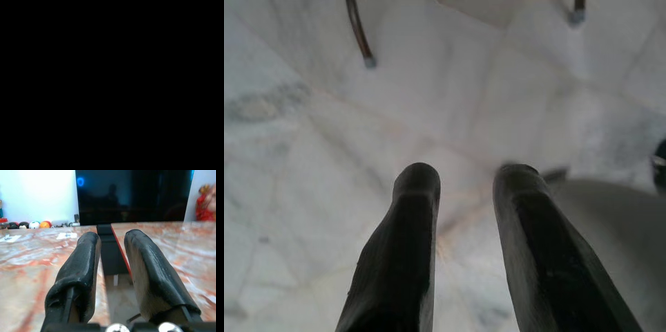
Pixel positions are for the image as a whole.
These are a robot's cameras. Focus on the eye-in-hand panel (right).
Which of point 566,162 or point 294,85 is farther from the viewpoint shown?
point 294,85

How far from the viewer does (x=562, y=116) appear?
58.6 centimetres

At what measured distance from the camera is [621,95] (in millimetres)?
568

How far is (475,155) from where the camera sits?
2.016 ft

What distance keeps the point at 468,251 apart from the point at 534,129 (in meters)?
0.304

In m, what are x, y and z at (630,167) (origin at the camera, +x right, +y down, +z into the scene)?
(0.378, 0.005, 0.578)

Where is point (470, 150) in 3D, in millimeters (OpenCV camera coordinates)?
(50, -32, 615)

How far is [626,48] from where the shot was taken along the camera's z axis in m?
0.561

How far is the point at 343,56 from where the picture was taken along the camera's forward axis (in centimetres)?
64.4

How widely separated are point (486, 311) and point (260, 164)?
0.645 m

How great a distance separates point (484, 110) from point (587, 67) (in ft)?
0.735

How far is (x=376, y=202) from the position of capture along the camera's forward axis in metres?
0.653

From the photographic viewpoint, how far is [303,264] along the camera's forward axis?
0.698m

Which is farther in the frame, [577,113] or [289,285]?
[289,285]

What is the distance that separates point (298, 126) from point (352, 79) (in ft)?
0.574

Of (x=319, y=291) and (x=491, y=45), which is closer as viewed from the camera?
(x=491, y=45)

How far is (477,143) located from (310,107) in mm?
397

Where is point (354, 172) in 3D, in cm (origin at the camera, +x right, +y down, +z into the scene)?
(-21.6, 1.7, 65.5)

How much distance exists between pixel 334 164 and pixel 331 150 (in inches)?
1.37

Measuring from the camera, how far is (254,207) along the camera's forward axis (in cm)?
70.3

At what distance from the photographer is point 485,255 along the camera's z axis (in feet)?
2.072
